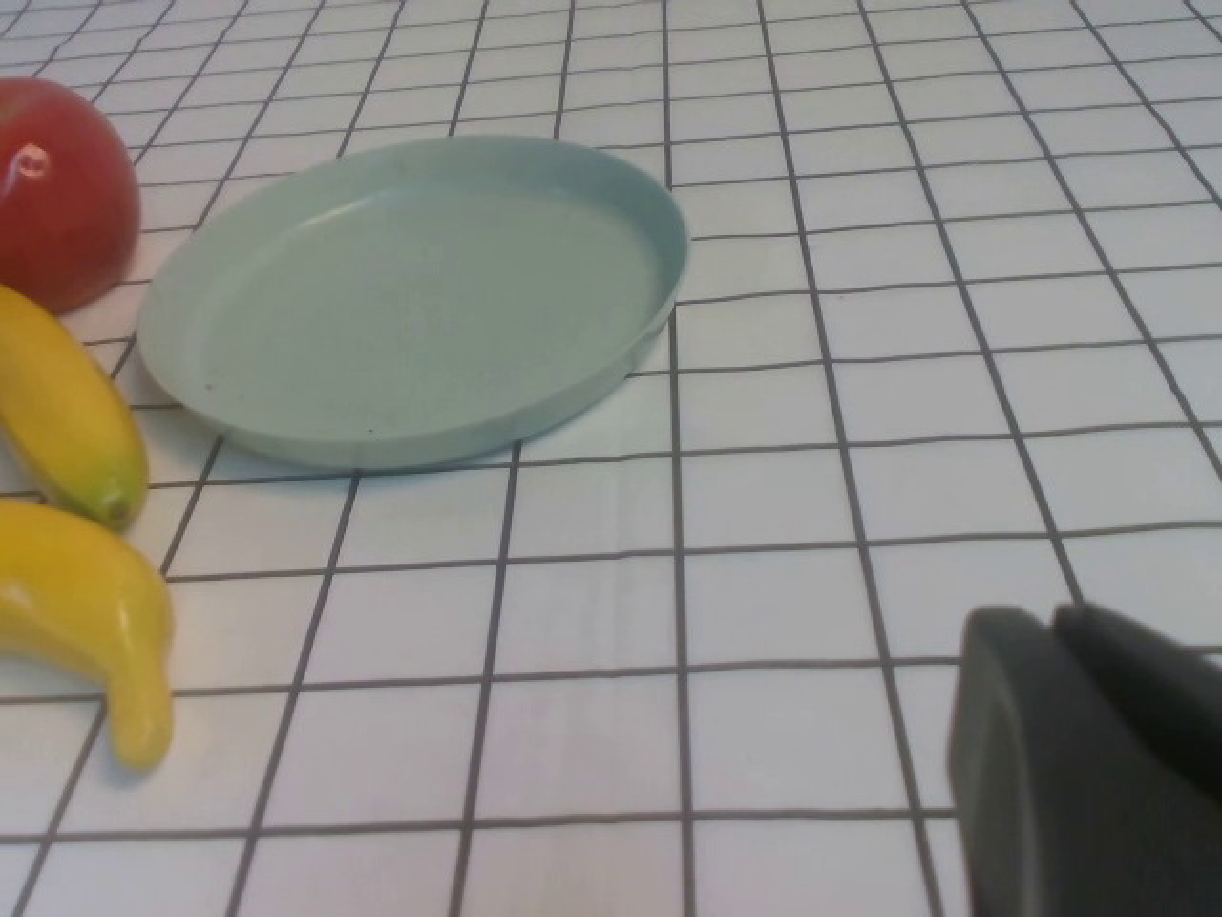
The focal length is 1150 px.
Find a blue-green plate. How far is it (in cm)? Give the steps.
Pixel: (411, 287)
Opposite edges: (139, 334), (682, 276)
Size in the image = √((682 − 139)² + (334 − 276)²) = 546 px
Actual size ≈ 17.6 cm
Distance = focal length × actual size / size in the image = 1150 × 17.6 / 546 = 37.1 cm
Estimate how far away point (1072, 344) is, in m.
0.344
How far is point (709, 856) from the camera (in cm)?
23.7
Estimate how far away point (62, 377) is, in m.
0.334
